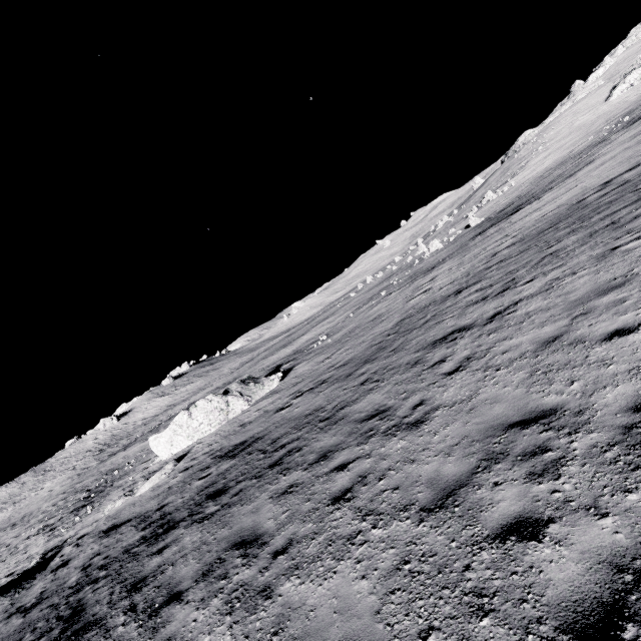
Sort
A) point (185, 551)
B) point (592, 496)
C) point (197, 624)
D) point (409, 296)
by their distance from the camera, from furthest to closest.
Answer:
point (409, 296)
point (185, 551)
point (197, 624)
point (592, 496)

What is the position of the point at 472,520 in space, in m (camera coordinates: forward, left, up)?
(3.97, -1.88, -2.47)

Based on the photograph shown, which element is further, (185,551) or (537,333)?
(185,551)

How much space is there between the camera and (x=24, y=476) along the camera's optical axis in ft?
206

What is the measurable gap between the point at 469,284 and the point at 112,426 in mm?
82705

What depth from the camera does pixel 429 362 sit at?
9.55m

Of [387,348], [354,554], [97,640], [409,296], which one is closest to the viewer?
[354,554]

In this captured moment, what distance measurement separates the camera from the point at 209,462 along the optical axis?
1438cm

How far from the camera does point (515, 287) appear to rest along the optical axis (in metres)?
10.6

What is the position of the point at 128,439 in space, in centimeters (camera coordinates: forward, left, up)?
(5534, 3312, -2049)

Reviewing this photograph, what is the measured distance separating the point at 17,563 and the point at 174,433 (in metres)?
10.6

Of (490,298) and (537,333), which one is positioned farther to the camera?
(490,298)

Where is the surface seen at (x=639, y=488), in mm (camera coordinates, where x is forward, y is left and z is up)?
(3188, -3173, -1668)

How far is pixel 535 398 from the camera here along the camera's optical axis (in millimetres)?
5336

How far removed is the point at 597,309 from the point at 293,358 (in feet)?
91.2

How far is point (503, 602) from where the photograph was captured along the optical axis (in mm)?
2990

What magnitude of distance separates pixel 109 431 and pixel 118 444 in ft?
57.1

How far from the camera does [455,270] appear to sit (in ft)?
66.4

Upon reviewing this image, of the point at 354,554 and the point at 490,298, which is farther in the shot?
the point at 490,298

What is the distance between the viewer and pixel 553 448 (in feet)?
13.9

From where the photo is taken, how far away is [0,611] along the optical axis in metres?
12.0

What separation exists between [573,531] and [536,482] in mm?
762

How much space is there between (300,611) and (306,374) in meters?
16.6
